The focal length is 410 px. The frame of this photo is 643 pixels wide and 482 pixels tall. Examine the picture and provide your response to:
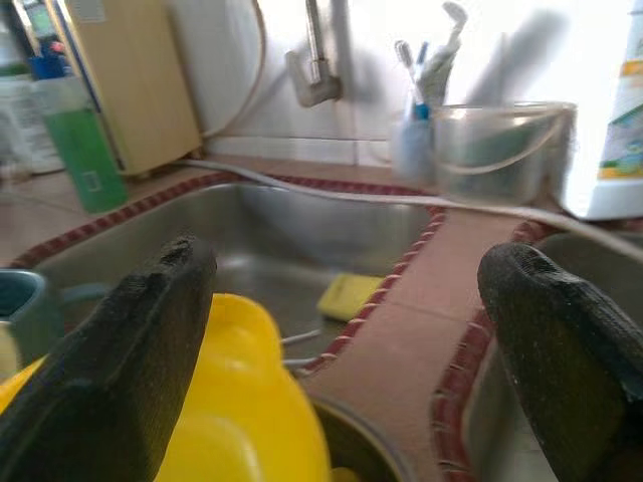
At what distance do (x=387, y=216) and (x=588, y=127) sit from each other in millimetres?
210

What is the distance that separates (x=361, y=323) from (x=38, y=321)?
0.182m

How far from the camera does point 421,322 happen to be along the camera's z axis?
0.873 feet

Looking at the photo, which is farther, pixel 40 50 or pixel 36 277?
pixel 40 50

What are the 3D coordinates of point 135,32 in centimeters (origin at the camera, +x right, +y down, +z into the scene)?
(-26.7, -29.3, 57.8)

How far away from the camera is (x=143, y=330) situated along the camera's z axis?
6.3cm

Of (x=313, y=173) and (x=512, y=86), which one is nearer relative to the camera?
(x=512, y=86)

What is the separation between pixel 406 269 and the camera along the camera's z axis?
1.061ft

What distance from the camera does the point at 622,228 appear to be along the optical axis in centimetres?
34.2

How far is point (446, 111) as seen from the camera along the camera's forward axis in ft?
1.208

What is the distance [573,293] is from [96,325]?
8.0 centimetres

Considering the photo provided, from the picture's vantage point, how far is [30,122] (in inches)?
29.01

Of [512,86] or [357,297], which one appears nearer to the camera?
[512,86]

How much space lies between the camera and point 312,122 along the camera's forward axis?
58.4cm

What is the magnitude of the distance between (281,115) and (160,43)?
0.714 feet

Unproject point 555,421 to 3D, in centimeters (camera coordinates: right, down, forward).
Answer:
(4.3, 3.4, 7.3)

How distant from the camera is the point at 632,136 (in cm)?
30.6
